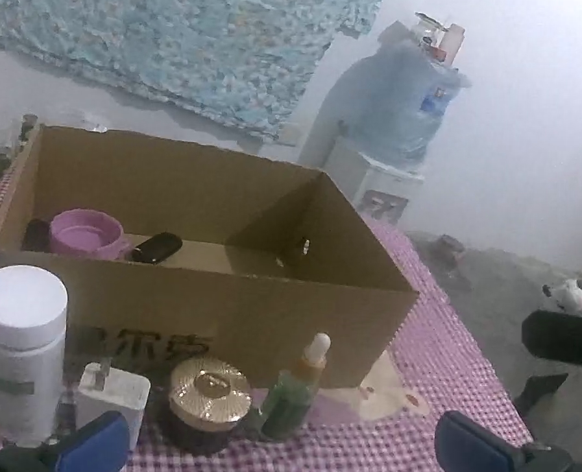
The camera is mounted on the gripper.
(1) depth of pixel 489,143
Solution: approx. 1.91 m
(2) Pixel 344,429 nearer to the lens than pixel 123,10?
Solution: yes
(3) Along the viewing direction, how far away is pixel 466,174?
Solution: approx. 1.95 m
